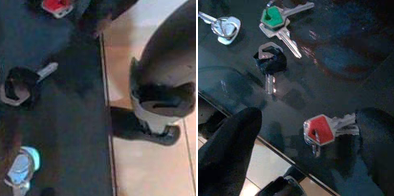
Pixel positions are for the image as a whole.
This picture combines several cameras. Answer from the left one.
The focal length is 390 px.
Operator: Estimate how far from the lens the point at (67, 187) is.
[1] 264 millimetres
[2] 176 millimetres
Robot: 1
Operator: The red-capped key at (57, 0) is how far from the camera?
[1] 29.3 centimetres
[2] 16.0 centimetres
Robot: 1
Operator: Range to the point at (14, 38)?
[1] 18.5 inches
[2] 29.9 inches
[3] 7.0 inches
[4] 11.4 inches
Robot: 4
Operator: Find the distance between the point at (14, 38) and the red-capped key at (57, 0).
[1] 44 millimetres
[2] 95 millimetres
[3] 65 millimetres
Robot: 1
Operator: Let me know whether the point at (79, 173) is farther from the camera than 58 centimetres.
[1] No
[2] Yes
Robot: 1
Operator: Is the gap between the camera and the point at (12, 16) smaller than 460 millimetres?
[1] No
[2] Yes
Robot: 2
